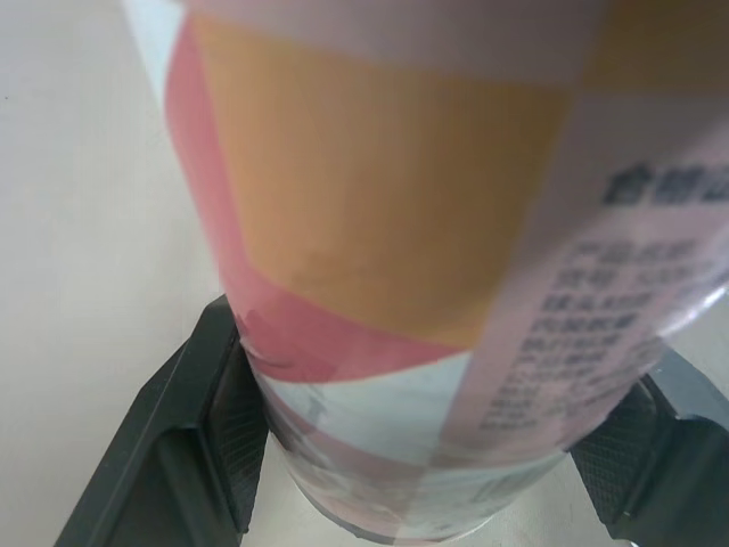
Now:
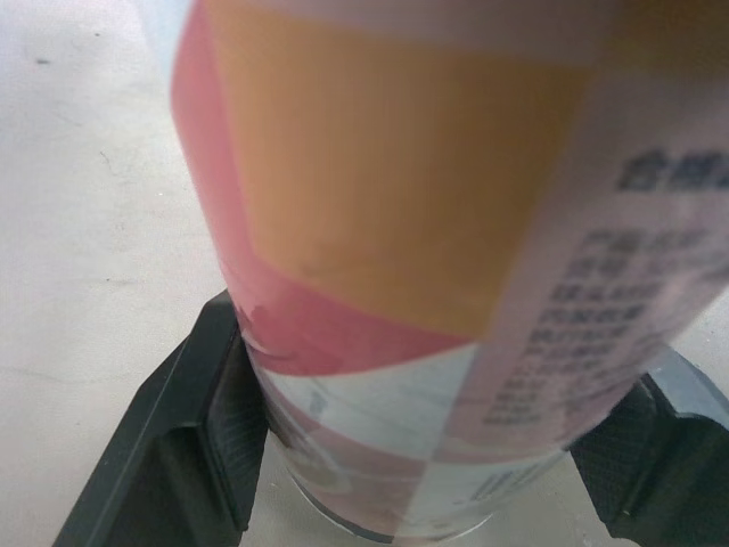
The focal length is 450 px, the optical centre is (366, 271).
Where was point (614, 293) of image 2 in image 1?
moved
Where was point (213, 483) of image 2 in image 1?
on the gripper
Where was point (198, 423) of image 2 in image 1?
on the gripper
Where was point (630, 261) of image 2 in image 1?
moved
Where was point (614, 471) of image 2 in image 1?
on the gripper
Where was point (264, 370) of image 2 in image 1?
on the gripper
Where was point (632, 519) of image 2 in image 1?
on the gripper
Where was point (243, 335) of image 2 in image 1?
on the gripper
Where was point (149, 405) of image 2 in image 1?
on the gripper
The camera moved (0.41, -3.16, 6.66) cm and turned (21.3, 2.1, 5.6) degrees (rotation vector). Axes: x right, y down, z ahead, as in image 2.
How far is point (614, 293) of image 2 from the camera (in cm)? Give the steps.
Match in image 1: it moved, so can't triangulate
Estimated depth: about 4.7 cm
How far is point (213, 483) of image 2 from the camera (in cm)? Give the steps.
Match in image 1: it moves with the camera, so can't triangulate
Estimated depth: about 6.2 cm
